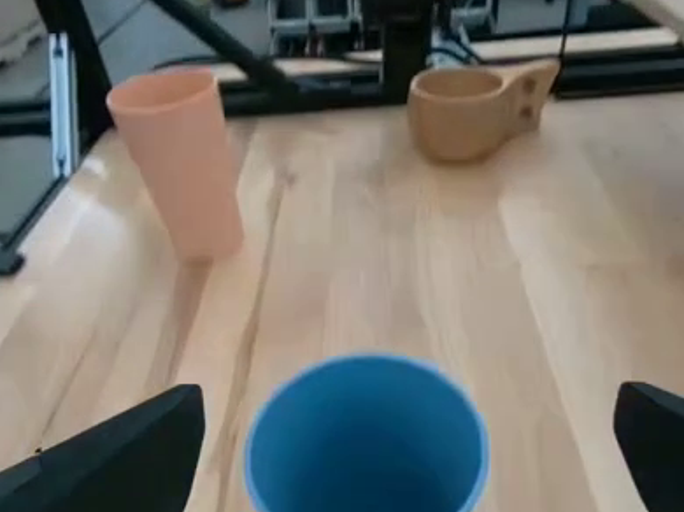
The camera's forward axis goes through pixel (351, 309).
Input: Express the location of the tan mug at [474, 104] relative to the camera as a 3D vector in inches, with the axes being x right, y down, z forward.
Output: (4.1, -7.0, 19.3)
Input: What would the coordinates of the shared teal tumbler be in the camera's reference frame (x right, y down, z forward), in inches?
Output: (0.3, 2.1, 9.5)
